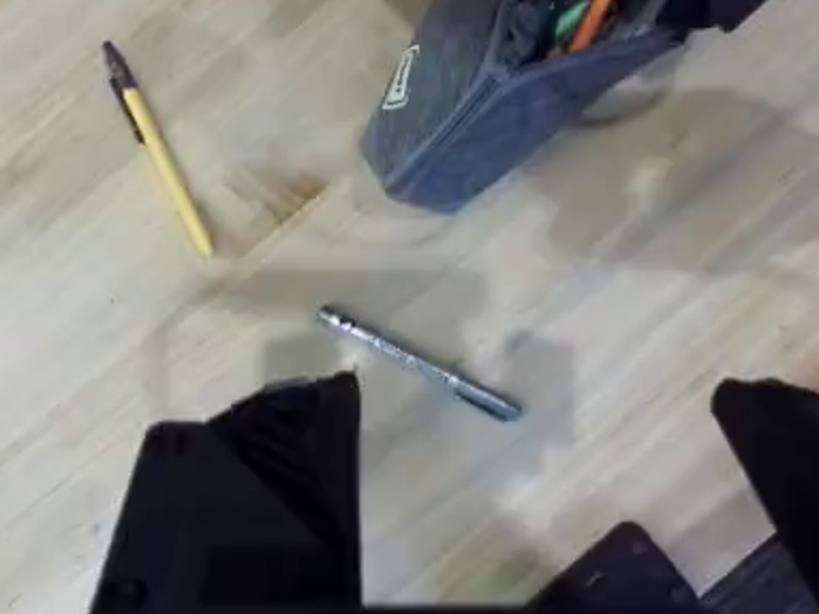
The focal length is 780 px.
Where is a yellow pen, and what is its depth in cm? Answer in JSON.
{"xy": [157, 150], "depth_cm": 48.5}
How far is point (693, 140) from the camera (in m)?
0.508
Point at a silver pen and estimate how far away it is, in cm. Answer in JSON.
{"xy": [418, 362], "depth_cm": 49.3}
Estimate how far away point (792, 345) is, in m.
0.511
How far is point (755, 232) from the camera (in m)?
0.510
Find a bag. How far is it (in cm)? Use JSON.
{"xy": [486, 101], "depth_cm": 40.6}
